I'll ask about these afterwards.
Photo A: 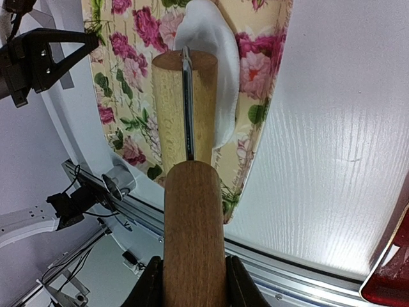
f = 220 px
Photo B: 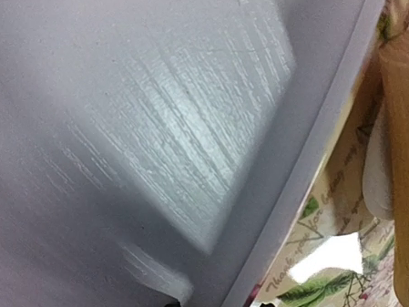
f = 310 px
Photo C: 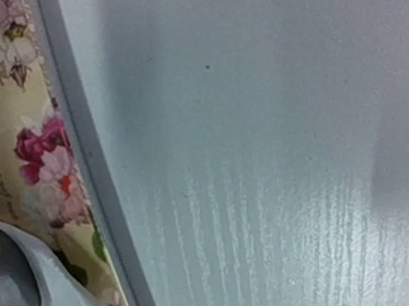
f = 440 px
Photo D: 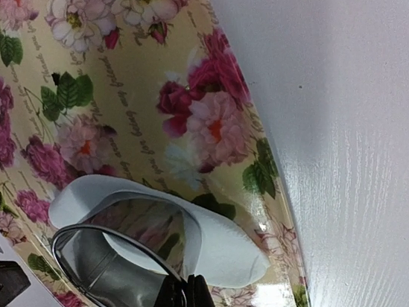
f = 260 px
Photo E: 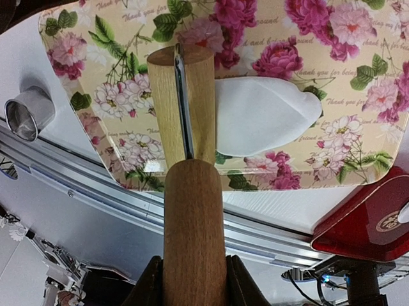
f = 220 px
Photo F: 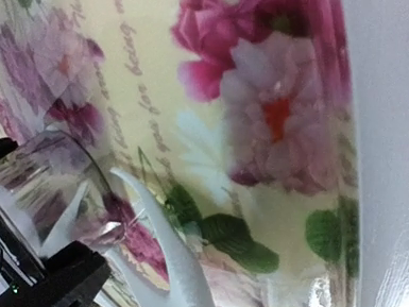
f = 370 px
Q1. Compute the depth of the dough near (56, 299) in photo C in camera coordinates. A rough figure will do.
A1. About 17 centimetres.

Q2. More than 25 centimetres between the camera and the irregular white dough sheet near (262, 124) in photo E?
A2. No.

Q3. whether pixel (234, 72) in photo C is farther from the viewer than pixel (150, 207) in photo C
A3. No.

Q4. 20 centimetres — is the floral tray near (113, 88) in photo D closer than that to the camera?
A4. Yes.

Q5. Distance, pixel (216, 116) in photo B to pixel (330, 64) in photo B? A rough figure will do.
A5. Estimated: 4 centimetres.

